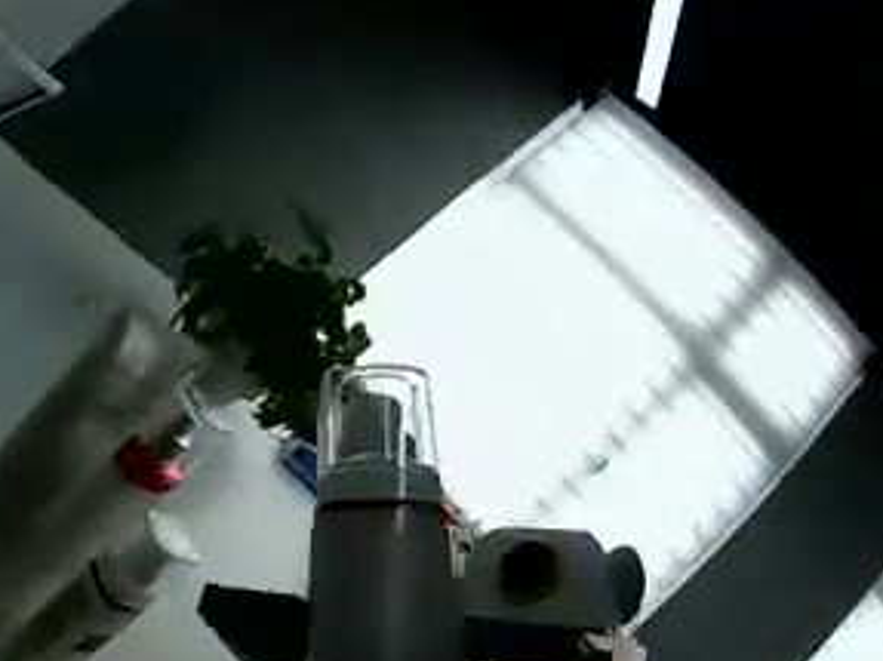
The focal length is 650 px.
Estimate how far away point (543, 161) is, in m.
2.721
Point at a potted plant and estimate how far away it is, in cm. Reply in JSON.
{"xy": [266, 312], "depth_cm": 101.0}
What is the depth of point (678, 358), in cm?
239.6
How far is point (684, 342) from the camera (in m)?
2.404
